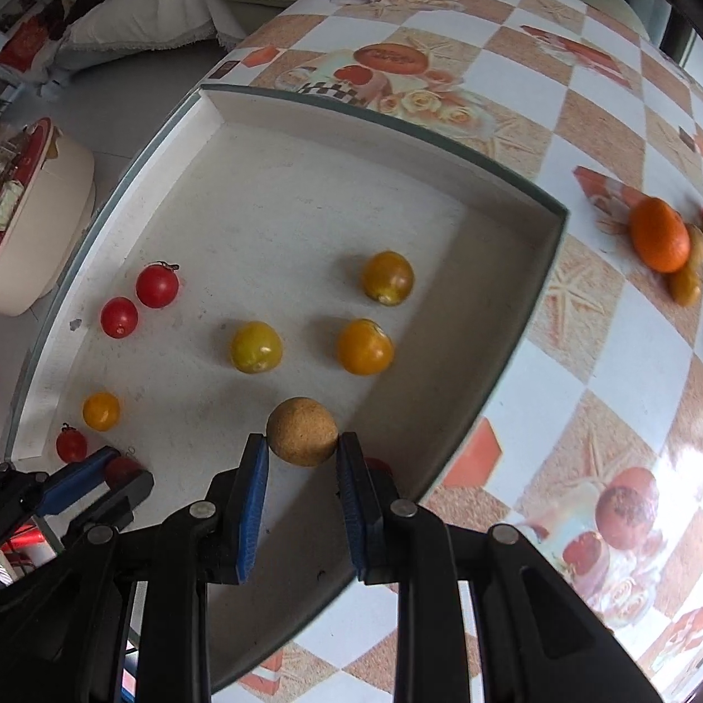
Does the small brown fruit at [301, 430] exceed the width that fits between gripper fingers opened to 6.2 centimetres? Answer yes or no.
No.
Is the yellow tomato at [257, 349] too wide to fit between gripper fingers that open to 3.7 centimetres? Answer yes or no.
No.
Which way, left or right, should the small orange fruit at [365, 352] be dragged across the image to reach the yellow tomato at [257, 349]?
left
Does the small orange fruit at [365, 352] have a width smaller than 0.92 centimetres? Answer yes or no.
No.
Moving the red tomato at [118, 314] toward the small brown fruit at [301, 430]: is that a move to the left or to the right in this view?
right
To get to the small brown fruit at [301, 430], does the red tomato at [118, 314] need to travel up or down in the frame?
down
